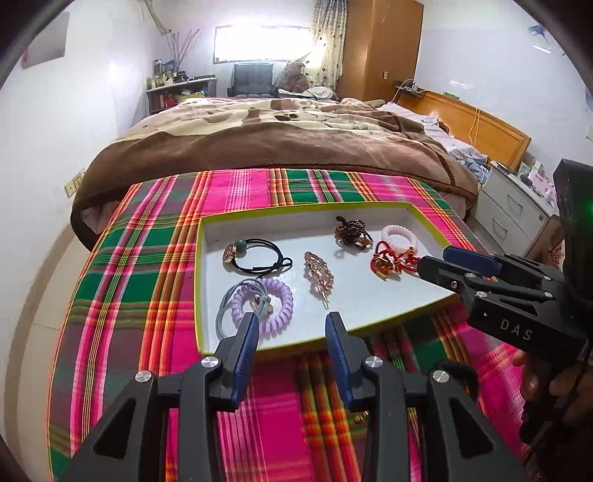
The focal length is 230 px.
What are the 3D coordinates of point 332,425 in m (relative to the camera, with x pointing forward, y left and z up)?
(0.128, -0.027, -0.117)

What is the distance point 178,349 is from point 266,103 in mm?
1406

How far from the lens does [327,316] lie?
0.12 m

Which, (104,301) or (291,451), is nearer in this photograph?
(291,451)

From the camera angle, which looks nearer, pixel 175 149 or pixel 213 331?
pixel 213 331

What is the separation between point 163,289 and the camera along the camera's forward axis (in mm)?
194

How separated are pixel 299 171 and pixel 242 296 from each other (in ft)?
0.91

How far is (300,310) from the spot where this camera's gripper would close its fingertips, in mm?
63

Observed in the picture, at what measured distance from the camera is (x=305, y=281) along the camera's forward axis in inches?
8.47

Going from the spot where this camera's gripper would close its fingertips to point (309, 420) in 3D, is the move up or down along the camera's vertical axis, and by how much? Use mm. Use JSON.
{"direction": "down", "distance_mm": 78}

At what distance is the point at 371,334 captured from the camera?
178mm

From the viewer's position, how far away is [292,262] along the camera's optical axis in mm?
226

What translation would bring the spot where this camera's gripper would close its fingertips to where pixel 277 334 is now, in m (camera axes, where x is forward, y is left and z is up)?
(0.044, 0.013, -0.025)

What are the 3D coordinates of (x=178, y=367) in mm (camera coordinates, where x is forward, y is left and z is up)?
(145, 89, -83)

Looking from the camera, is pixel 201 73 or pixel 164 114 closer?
pixel 164 114

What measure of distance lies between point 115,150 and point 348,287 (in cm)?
83.0

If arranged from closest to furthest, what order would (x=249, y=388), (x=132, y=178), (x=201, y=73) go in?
(x=249, y=388)
(x=132, y=178)
(x=201, y=73)

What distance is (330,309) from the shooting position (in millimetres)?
195

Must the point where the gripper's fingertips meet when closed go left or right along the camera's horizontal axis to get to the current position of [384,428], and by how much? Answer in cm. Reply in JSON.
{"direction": "right", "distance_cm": 2.5}

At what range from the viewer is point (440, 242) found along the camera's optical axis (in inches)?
9.65

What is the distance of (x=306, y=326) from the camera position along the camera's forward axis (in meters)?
0.18

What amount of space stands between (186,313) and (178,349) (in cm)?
3.5

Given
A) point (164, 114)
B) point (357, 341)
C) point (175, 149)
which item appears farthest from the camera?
point (164, 114)

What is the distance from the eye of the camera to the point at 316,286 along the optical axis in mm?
212

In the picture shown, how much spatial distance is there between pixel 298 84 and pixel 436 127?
1638 millimetres

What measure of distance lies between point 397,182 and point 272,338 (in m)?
0.38

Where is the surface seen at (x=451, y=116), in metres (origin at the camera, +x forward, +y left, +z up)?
(1.168, -1.202, 1.092)
